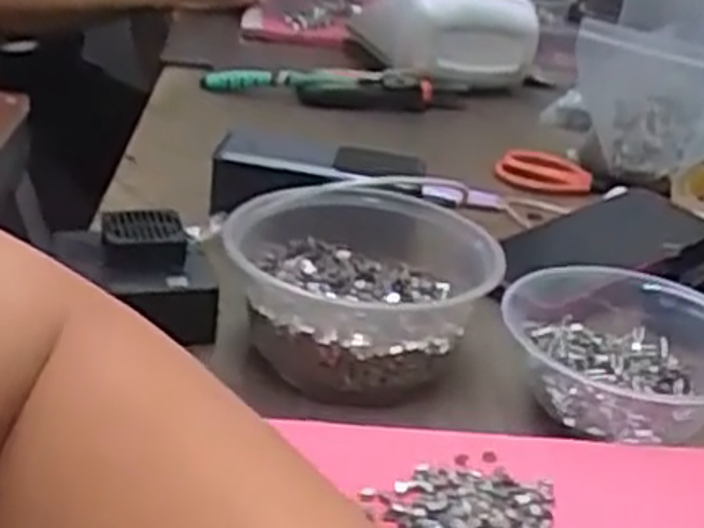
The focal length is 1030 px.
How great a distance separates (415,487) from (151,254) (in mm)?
202

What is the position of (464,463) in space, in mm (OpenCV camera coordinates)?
(48, 84, 428)

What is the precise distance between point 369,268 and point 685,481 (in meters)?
0.204

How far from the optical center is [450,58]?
94.0 centimetres

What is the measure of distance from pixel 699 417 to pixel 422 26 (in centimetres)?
59.3

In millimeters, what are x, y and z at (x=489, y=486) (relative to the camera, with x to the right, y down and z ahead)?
(55, 89, 406)

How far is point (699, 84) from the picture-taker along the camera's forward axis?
835 mm

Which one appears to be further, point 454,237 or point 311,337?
point 454,237

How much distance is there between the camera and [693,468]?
451mm

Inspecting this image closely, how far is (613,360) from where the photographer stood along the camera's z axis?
0.507m

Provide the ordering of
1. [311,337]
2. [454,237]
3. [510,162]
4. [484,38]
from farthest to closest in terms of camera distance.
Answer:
[484,38] → [510,162] → [454,237] → [311,337]

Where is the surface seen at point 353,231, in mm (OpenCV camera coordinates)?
(1, -17, 558)

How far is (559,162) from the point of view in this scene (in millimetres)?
820

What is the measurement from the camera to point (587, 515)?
0.409 meters

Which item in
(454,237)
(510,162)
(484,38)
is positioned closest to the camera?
(454,237)

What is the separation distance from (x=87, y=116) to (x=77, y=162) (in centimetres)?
4.8

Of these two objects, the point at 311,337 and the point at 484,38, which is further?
the point at 484,38

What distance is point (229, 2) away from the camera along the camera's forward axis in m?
1.163

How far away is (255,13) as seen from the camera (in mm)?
1121

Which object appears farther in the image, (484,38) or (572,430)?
(484,38)

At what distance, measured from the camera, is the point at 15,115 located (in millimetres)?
930

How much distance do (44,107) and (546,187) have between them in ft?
1.659

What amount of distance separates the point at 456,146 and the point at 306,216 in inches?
16.65
